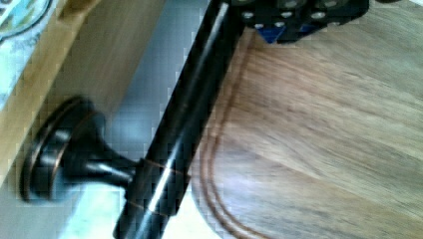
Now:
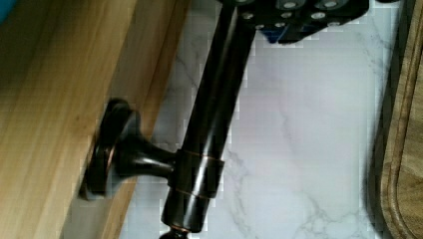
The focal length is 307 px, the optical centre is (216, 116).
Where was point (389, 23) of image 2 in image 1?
out of view
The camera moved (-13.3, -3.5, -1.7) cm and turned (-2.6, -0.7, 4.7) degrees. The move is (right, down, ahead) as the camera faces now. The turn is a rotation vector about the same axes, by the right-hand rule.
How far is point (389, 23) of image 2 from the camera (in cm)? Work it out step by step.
Same point in image 1: out of view, so can't triangulate
Estimated depth ≈ 26.8 cm
